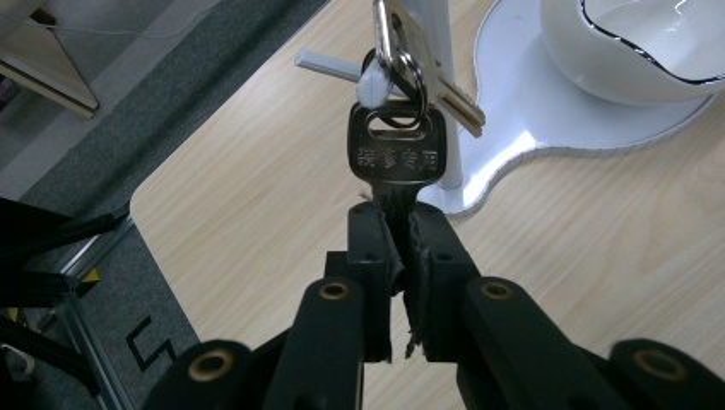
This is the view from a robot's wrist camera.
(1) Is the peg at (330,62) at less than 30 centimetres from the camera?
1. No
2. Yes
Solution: 2. Yes
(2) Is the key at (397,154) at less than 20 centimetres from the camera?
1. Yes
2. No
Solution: 1. Yes
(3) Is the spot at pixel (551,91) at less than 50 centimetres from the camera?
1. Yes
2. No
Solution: 1. Yes
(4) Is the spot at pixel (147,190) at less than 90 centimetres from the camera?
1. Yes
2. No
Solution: 1. Yes
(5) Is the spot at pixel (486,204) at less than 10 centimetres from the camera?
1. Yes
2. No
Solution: 2. No
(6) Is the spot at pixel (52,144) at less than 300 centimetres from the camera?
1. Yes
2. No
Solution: 1. Yes
